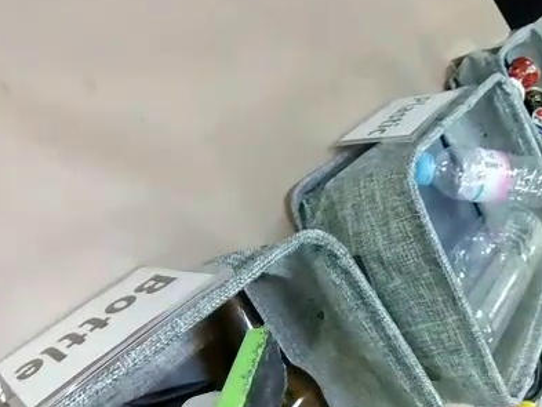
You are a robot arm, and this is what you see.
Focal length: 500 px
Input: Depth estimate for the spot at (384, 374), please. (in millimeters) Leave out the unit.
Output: 309
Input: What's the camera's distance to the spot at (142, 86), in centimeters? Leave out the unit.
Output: 33.9
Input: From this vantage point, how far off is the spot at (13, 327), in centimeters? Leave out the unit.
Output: 24.3
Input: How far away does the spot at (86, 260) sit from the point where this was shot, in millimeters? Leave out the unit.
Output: 281
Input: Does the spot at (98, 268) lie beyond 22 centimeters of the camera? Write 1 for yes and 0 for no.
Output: 1
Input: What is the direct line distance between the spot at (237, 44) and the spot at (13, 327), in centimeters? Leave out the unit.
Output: 28.0
